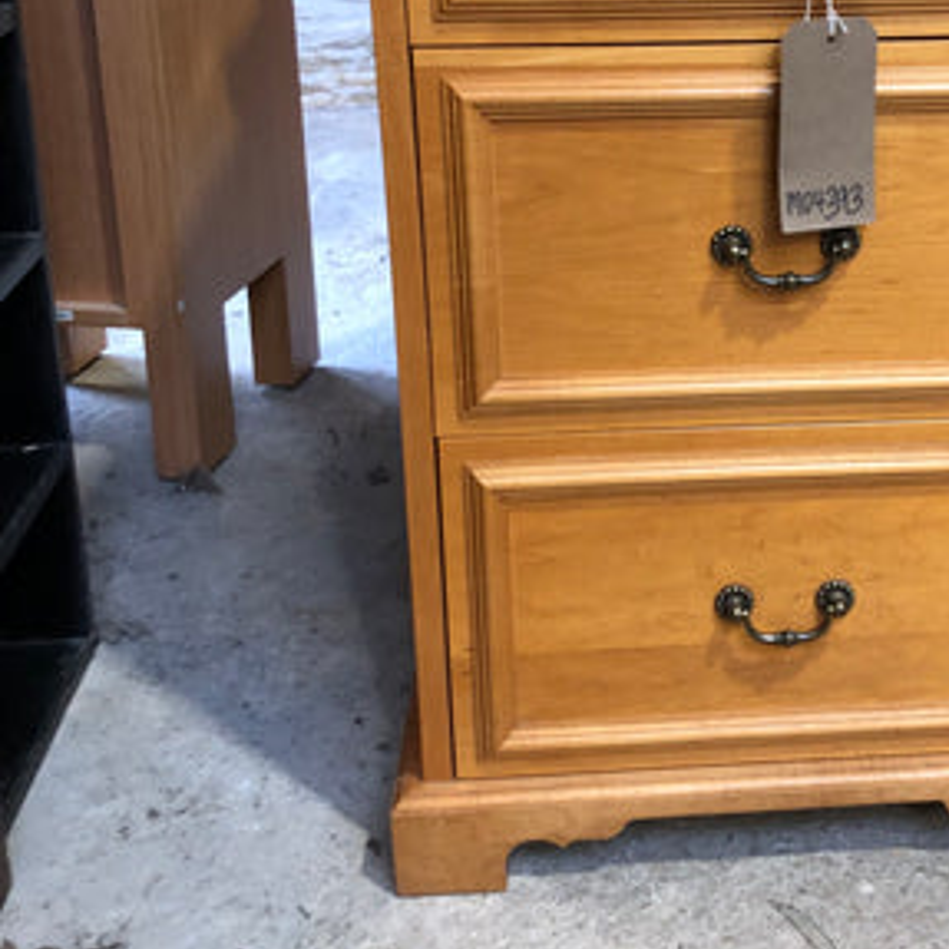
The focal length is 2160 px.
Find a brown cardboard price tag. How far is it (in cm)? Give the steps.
Position in the image: (828, 123)
Edges: (821, 226), (831, 18)
Apparent size = sqrt((831 - 821)^2 + (226 - 18)^2) = 208 px
Actual size ≈ 11.4 cm
Distance from the camera = focal length * actual size / apparent size = 2160 * 11.4 / 208 = 118.4 cm
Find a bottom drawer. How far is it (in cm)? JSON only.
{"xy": [782, 534], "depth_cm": 128.0}
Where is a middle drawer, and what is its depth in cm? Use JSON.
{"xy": [696, 163], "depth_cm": 120.0}
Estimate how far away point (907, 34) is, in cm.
118.4
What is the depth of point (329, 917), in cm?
128.7
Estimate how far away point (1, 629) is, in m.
1.552
